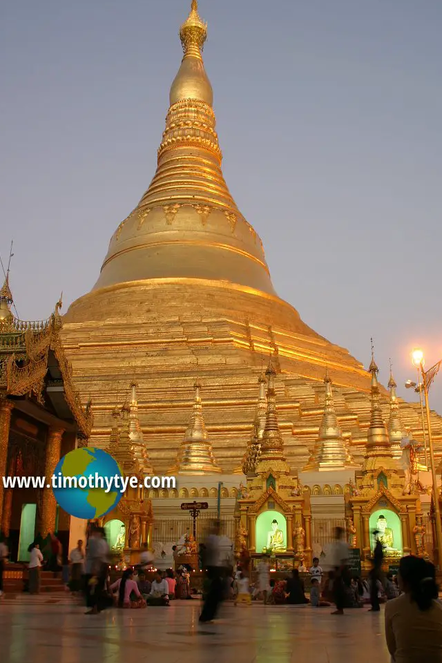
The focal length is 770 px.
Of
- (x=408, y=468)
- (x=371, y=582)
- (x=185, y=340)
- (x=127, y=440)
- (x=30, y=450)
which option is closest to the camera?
(x=371, y=582)

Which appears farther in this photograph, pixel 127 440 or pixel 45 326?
pixel 127 440

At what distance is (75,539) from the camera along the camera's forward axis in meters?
20.5

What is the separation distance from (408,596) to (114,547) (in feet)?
61.5

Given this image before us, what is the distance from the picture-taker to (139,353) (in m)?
33.5

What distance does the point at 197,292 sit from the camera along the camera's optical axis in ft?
121

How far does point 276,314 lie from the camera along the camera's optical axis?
125 ft

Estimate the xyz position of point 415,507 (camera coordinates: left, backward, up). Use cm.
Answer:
(-549, -2169, -496)

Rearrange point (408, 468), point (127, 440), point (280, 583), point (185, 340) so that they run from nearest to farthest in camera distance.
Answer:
point (280, 583)
point (127, 440)
point (408, 468)
point (185, 340)

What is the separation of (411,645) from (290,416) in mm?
24998

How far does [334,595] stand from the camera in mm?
11525

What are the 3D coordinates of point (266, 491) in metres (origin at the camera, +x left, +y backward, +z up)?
(-1.30, -22.05, -4.58)

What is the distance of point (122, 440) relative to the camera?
23.0 metres

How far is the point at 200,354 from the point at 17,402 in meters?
16.0

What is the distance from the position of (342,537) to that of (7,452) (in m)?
8.27

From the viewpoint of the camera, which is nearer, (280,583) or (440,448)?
(280,583)

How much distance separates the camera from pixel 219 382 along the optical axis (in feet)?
100

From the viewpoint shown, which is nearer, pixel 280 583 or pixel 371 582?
pixel 371 582

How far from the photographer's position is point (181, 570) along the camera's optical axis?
58.4 feet

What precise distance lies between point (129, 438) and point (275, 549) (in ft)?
18.5

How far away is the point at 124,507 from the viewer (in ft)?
71.1

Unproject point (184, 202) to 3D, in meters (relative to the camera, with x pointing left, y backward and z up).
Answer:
(2.01, -41.92, 7.00)

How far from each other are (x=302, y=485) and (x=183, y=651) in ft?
59.3
